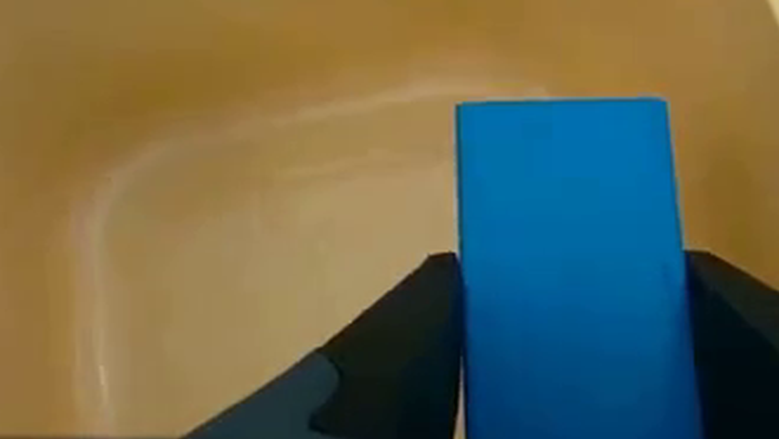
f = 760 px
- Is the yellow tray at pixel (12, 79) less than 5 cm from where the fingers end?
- No
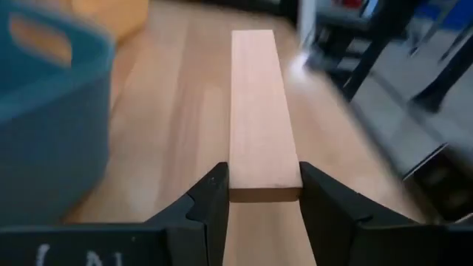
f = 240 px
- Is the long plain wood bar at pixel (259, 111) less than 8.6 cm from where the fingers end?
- Yes
